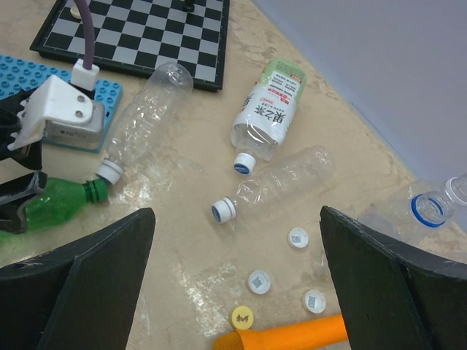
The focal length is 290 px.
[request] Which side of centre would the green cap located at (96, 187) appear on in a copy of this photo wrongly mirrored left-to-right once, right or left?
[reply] right
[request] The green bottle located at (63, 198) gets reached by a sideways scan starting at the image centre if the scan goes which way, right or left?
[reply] left
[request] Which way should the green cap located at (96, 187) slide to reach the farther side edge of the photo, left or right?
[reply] right
